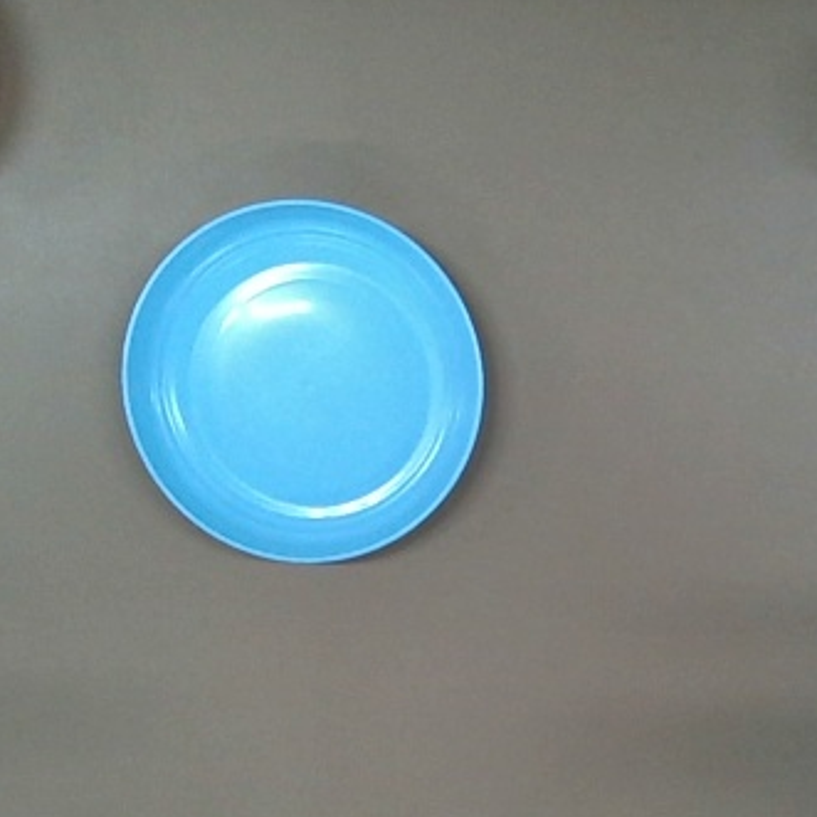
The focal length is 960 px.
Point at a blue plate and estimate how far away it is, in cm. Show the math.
Position in the image: (299, 366)
Opposite edges: (303, 201), (303, 561)
Apparent size = 561 - 201 = 360 px
Actual size ≈ 20.0 cm
Distance = focal length × actual size / apparent size = 960 × 20.0 / 360 = 53.3 cm
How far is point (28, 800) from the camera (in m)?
0.592
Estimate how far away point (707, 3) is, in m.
0.518
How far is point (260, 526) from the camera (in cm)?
55.1
